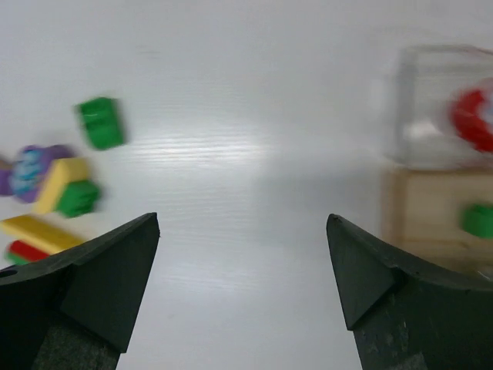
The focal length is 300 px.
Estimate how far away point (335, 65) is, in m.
0.269
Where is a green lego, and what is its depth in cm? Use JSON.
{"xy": [479, 220], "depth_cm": 24.1}
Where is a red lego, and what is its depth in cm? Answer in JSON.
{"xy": [470, 119], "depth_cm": 23.8}
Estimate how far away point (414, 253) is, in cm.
27.5
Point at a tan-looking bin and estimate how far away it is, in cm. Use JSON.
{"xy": [416, 223], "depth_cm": 27.2}
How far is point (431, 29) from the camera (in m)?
0.252
